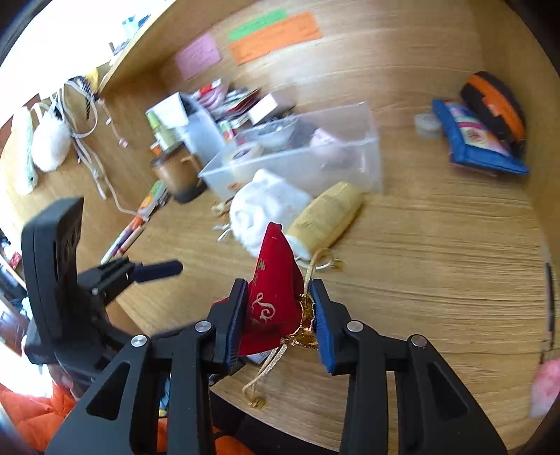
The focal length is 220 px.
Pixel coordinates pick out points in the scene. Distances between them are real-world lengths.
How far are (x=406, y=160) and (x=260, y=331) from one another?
0.31m

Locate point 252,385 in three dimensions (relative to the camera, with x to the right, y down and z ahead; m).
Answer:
(-0.020, 0.124, 0.144)

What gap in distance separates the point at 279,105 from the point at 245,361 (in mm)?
419

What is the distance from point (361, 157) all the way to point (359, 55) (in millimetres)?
260

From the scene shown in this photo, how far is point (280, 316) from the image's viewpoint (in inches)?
3.75

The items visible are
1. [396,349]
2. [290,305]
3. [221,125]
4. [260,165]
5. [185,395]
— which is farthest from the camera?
[221,125]

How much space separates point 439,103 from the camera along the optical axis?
0.24 meters

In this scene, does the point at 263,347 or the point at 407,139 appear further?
the point at 407,139

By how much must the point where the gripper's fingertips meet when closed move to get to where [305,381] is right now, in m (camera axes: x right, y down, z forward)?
(0.021, 0.076, 0.006)

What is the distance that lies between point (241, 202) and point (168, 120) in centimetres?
34.3

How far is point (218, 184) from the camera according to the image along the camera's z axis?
31.3cm

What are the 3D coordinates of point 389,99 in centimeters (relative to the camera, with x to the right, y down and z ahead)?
(21.9, -25.9, 31.8)

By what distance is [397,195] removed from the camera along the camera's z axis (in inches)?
9.14

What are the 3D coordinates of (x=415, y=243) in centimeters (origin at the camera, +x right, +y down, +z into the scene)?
(13.7, 1.0, 18.1)

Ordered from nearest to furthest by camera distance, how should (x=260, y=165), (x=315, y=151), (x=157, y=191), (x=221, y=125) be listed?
(x=315, y=151) → (x=260, y=165) → (x=221, y=125) → (x=157, y=191)

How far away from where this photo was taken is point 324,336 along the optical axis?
0.08m

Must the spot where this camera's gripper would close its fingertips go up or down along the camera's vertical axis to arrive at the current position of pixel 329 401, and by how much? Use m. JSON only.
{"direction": "down", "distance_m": 0.085}

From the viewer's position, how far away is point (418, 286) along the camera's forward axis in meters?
0.15

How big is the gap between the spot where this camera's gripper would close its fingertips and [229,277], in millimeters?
125

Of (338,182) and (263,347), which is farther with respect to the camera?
(338,182)

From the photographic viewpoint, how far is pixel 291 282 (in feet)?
0.35

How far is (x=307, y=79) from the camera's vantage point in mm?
361

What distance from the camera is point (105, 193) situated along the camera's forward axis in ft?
1.31

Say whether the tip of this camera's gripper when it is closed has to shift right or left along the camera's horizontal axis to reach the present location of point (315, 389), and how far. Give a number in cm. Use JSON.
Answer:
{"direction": "right", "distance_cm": 2.8}

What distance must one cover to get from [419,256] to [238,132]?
15.71 inches

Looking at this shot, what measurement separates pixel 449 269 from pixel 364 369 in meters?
0.16

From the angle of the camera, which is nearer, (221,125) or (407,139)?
(407,139)
